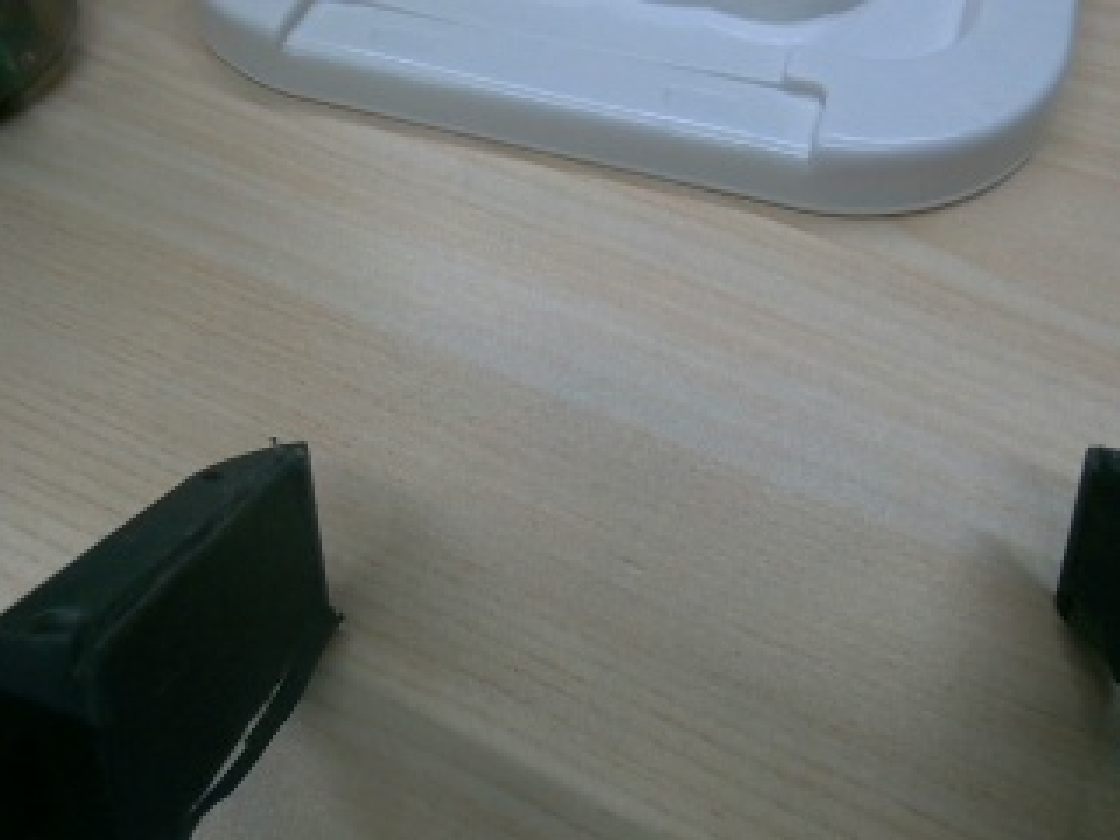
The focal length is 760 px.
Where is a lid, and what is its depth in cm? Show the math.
Location: (652, 82)
Opposite edges: (348, 106), (1048, 106)
Size in the image = 1048 - 348 = 700 px
Actual size ≈ 11.9 cm
Distance = focal length × actual size / size in the image = 760 × 11.9 / 700 = 12.9 cm
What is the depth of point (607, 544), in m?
0.10
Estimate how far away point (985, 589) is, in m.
0.10
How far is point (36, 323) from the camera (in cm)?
11.7
